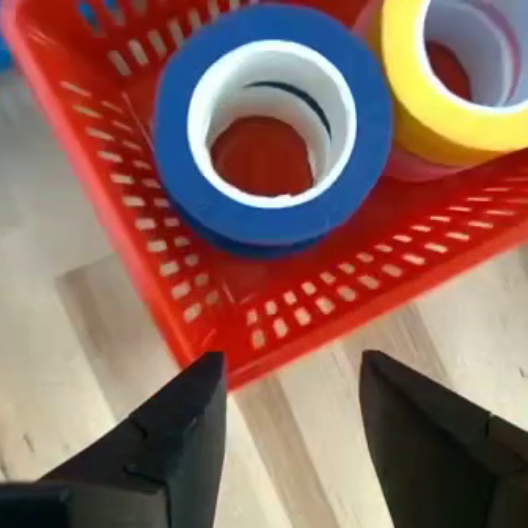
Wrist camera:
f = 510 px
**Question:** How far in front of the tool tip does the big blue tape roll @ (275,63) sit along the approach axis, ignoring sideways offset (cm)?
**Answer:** around 5.1 centimeters

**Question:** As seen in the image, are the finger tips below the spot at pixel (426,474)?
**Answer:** no

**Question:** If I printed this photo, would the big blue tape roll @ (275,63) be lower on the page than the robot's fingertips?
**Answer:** no

